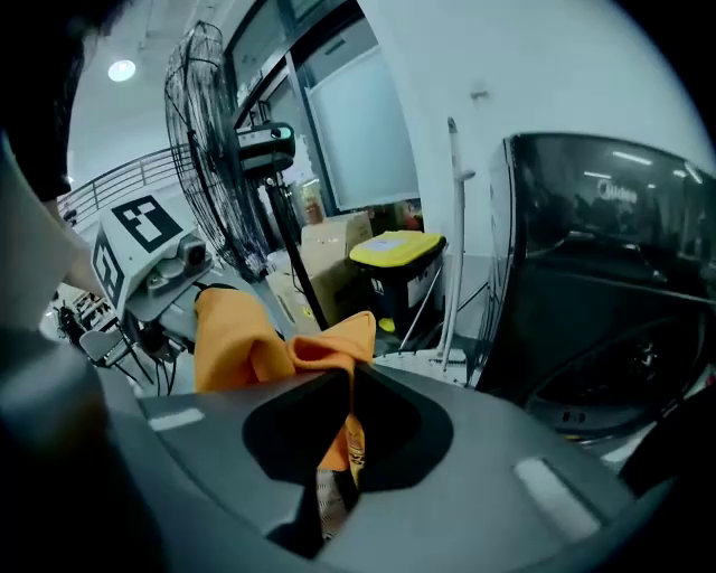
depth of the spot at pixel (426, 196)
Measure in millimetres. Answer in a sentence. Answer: The spot at pixel (426, 196) has a depth from the camera of 769 mm.
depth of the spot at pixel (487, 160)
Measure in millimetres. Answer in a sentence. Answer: The spot at pixel (487, 160) has a depth from the camera of 530 mm.
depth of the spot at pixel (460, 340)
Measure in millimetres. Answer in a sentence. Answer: The spot at pixel (460, 340) has a depth from the camera of 778 mm.
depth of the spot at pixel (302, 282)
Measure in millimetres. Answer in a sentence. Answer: The spot at pixel (302, 282) has a depth from the camera of 599 mm.
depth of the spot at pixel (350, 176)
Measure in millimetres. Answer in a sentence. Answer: The spot at pixel (350, 176) has a depth from the camera of 1307 mm.
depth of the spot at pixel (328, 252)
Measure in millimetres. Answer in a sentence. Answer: The spot at pixel (328, 252) has a depth from the camera of 1080 mm.
